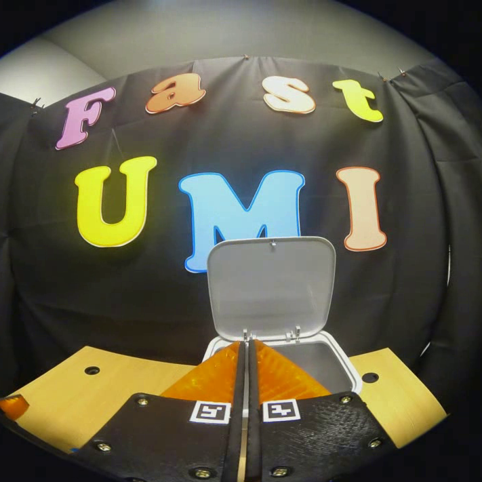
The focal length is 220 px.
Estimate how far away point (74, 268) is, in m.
0.54
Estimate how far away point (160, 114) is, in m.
0.53
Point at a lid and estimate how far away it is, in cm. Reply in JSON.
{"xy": [268, 272], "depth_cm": 29.6}
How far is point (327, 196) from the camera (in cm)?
58.2
